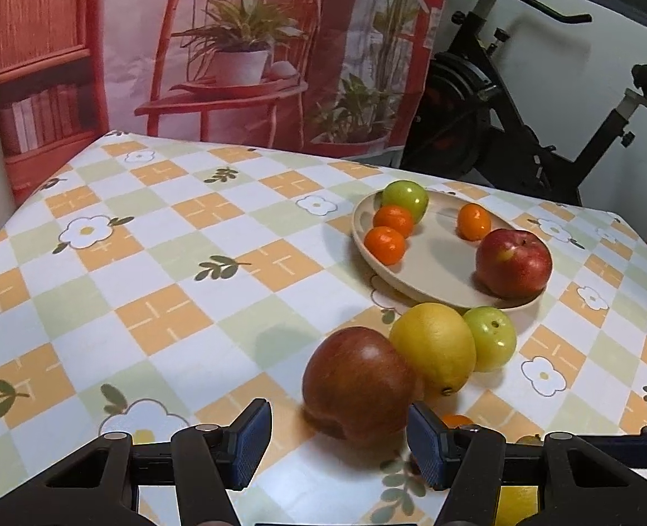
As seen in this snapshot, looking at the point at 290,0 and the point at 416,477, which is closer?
the point at 416,477

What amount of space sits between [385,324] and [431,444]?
8.33 inches

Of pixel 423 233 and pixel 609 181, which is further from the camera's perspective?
pixel 609 181

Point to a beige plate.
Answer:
(434, 283)

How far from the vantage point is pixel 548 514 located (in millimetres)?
54

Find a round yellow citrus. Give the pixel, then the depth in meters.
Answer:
(433, 349), 0.239 meters

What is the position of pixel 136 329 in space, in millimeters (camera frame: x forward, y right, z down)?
(276, -134, 45)

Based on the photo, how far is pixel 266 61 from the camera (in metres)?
0.902

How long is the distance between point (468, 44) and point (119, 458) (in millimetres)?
1520

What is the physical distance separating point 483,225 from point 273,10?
734 mm

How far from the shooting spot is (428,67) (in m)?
1.360

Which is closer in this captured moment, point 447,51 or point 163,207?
point 163,207

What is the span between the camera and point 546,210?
56.5cm

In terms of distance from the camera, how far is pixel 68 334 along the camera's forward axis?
259 millimetres

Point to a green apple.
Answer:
(405, 200)

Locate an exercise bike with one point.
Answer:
[560,177]

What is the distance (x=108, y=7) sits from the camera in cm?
57.7

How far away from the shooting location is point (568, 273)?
16.78 inches

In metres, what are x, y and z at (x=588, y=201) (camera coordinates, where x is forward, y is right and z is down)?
(1.380, 1.023, -0.267)

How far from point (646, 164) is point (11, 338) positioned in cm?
172.4

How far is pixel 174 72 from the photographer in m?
0.765

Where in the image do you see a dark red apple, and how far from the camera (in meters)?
(358, 382), 0.205 meters
